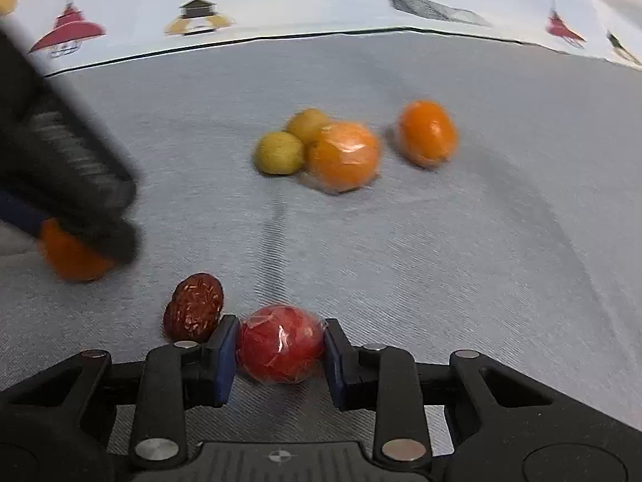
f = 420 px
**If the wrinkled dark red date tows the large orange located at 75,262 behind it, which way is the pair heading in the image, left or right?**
right

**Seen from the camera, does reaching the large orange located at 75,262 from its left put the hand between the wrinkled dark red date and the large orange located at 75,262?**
no

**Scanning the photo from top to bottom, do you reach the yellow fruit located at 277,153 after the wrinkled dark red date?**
no

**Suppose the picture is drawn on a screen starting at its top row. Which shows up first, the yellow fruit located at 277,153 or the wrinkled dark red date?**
the yellow fruit

